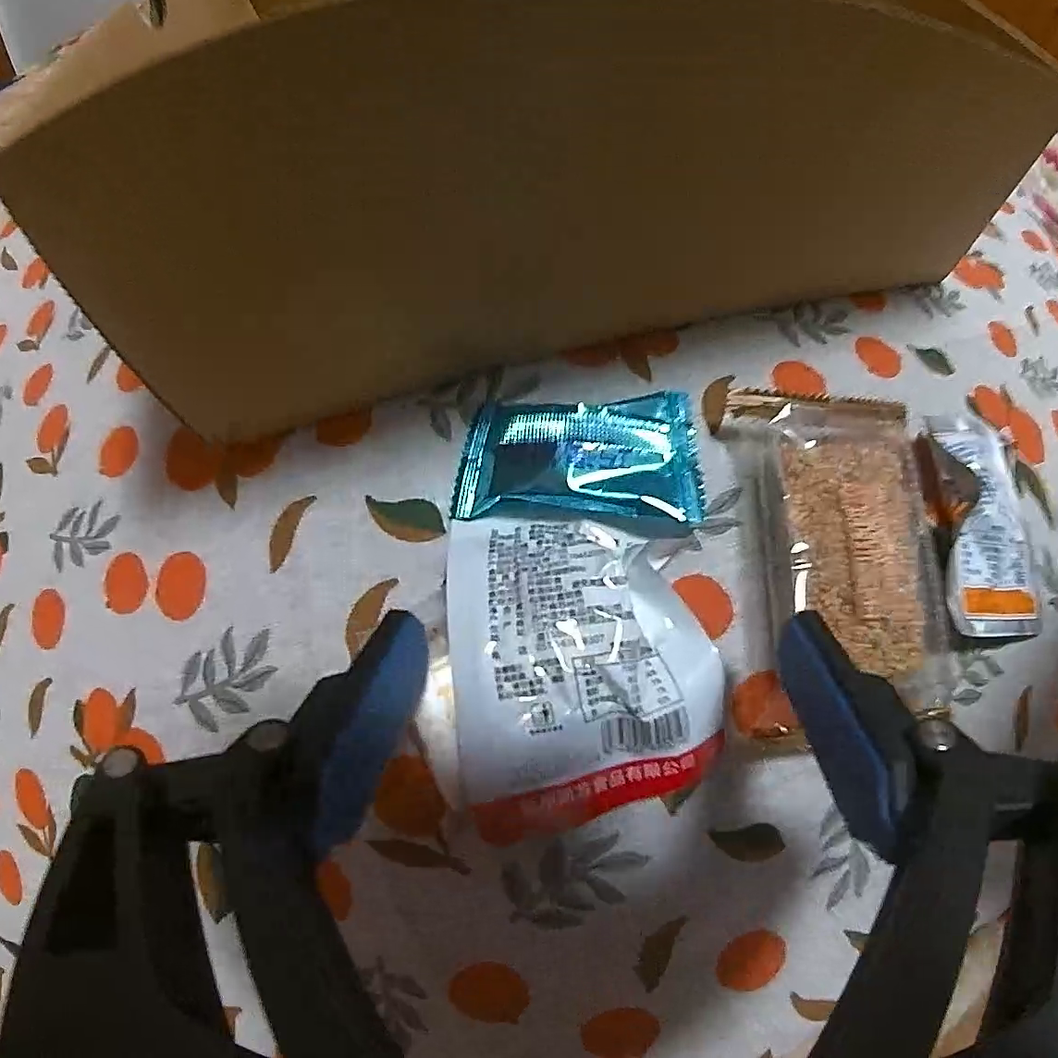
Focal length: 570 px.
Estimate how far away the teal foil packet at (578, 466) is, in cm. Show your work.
Actual span ≈ 6.7 cm
Edges: (457, 471), (699, 463)
Apparent span = √((699 − 457)² + (471 − 463)²) = 242 px
Depth = focal length × actual span ÷ apparent span = 570 × 6.7 ÷ 242 = 15.8 cm
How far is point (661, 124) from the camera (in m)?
0.10
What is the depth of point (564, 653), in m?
0.12
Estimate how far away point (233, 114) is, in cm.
6.4
